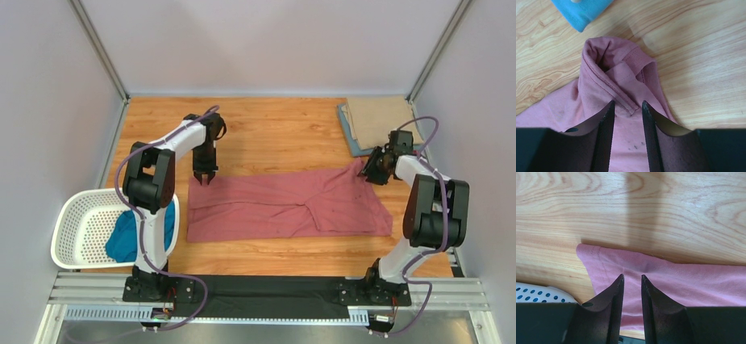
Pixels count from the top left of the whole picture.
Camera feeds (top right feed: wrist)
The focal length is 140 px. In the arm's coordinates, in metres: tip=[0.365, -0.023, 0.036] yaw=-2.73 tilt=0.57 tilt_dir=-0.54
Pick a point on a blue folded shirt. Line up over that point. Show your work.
Blue folded shirt: pixel (582, 11)
Going straight down, the gripper lands at: (628, 104)
Error right in the image ~ -0.039 m
Error up in the image ~ 0.089 m
Image right, in the arm's axes = (cos(yaw), sin(yaw)) = (cos(-2.73), sin(-2.73)) = (-0.916, -0.400)
Image up, in the arm's axes = (-sin(yaw), cos(yaw)) = (0.400, -0.916)
Move = error right * image right + error up * image up = -0.039 * (-0.916, -0.400) + 0.089 * (0.400, -0.916) = (0.071, -0.066) m
Goal = tip + move = (0.365, -0.023) + (0.071, -0.066) = (0.436, -0.089) m
Distance to move = sqrt(0.071**2 + (-0.066)**2) = 0.097 m
Already lined up (within 0.02 m)? 0.097 >= 0.02, so no
